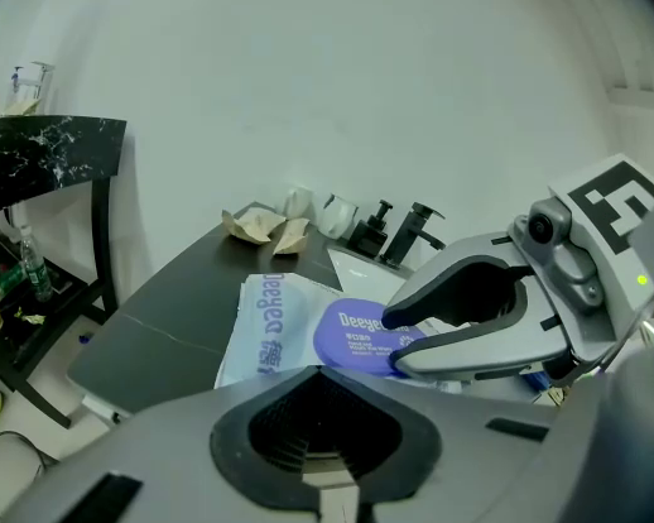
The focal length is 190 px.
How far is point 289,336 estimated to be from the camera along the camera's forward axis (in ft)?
0.38

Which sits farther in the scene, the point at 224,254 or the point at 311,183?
the point at 311,183

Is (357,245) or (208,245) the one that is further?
(357,245)

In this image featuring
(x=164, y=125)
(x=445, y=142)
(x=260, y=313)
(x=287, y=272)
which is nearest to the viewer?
(x=260, y=313)

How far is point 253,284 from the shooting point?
12.8 cm

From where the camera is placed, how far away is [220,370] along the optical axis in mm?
80

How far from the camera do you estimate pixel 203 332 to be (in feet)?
0.32

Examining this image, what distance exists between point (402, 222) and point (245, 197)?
0.42 meters

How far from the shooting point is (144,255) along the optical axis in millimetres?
444

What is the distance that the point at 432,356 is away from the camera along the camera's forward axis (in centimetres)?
9.1

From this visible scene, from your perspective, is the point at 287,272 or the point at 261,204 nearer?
the point at 287,272

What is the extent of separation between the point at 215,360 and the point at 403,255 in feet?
1.66

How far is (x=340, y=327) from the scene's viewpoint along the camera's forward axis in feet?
0.43

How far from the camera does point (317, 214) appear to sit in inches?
19.05

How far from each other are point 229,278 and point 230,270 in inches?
0.50

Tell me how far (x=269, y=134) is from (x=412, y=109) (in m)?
0.35

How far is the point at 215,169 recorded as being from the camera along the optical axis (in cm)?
39.6

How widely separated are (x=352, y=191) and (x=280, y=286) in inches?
15.94

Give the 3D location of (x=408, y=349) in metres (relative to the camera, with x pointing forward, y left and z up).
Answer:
(0.101, -0.048, -0.051)

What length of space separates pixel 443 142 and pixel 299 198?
0.42 metres

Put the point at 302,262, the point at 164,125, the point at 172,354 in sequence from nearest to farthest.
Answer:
the point at 172,354 → the point at 302,262 → the point at 164,125

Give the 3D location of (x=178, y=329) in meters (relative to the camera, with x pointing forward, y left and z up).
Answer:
(0.088, 0.086, -0.039)

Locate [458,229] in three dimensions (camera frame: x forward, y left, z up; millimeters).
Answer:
(549, -421, 108)
